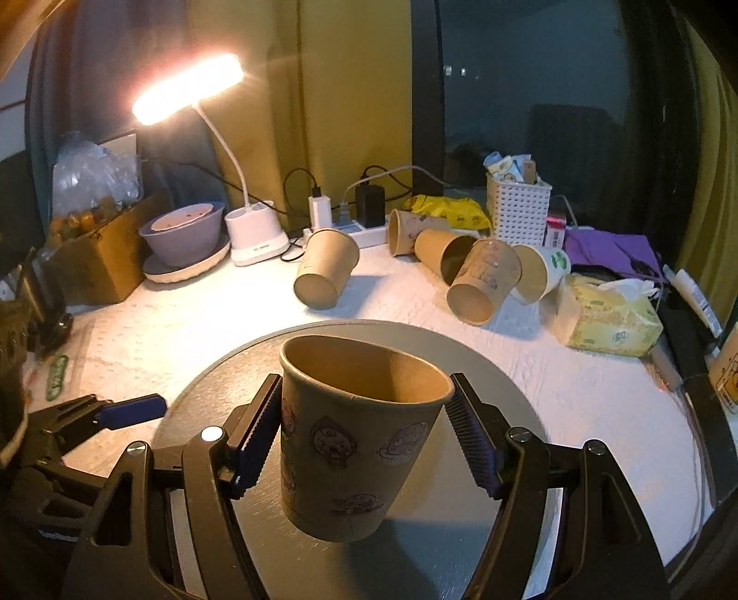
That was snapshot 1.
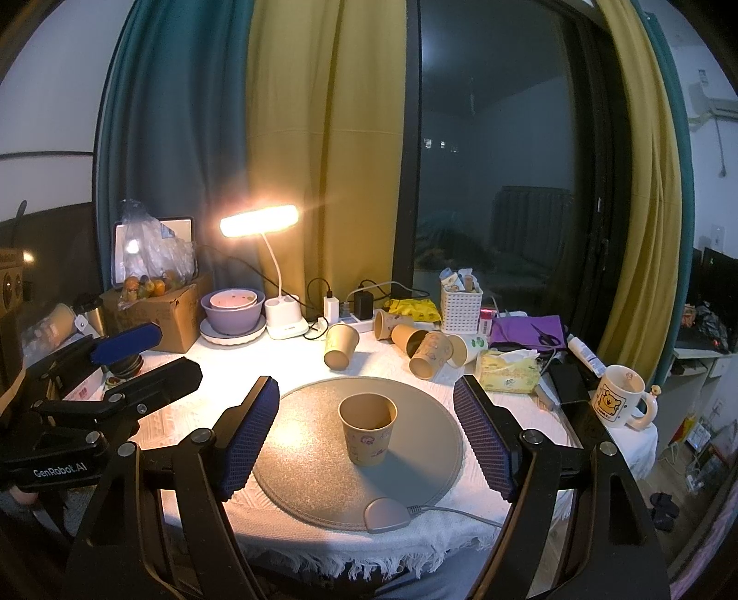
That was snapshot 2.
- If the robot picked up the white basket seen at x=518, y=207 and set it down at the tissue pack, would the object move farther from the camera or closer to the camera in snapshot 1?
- Closer.
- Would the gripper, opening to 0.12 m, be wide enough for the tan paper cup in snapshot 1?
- Yes.
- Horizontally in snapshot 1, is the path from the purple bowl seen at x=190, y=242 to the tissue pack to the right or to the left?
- Right.
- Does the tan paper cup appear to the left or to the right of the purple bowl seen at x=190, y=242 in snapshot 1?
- Right.
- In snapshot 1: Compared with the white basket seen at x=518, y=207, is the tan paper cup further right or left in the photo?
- Left.
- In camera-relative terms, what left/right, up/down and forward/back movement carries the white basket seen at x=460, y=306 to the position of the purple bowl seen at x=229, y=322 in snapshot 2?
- Left: 0.557 m, down: 0.034 m and back: 0.083 m.
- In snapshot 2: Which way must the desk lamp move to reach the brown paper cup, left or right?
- Right.
